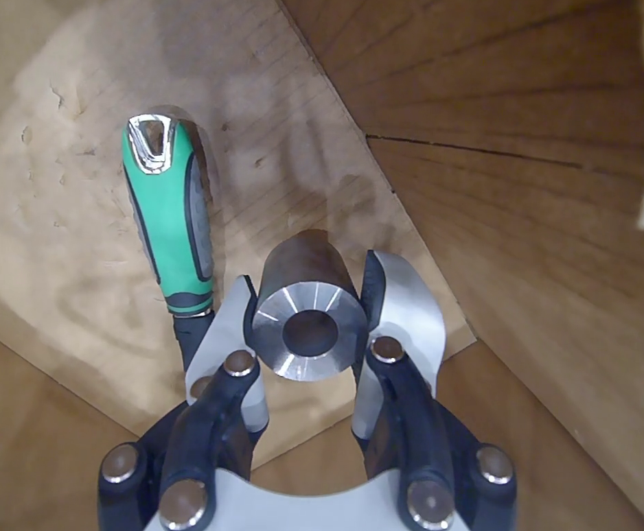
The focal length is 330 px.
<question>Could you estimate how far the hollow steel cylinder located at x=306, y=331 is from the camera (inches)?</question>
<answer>4.0 in</answer>
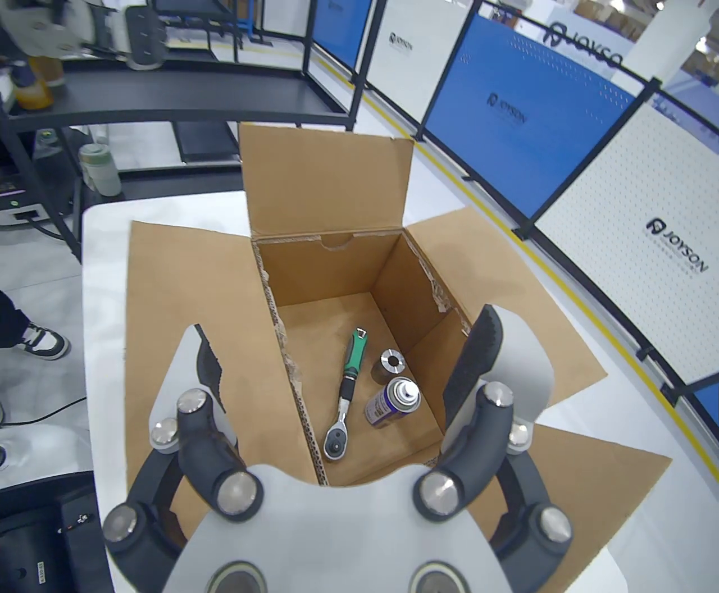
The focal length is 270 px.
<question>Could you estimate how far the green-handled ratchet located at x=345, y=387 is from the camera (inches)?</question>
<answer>15.3 in</answer>
